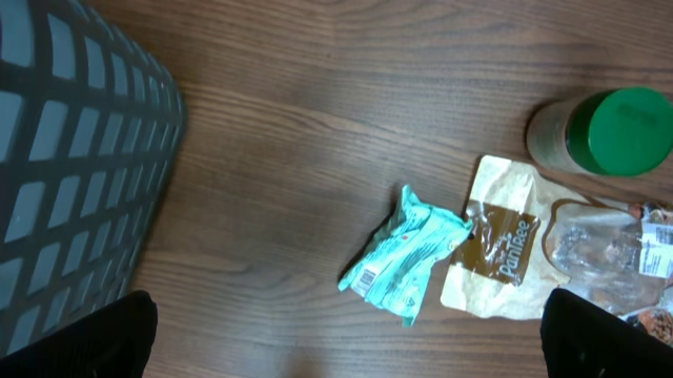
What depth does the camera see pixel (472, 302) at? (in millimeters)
347 millimeters
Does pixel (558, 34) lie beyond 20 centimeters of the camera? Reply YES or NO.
YES
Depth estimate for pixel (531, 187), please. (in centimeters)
32.9 centimeters
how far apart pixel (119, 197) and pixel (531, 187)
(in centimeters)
34.6 centimeters
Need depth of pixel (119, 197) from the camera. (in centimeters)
21.9 centimeters
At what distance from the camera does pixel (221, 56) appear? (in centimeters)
31.8 centimeters
